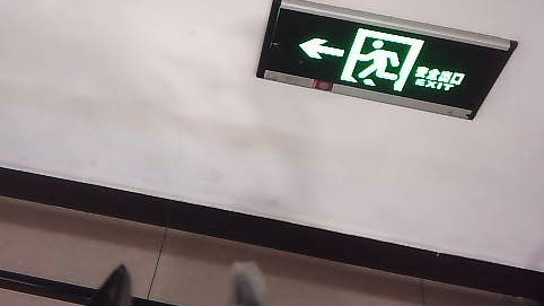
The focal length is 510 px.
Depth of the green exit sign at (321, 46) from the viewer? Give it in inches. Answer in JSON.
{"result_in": 32.5}
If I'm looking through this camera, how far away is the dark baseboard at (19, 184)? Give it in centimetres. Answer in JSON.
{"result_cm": 117.5}
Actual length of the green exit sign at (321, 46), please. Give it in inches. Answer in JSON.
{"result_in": 14.5}
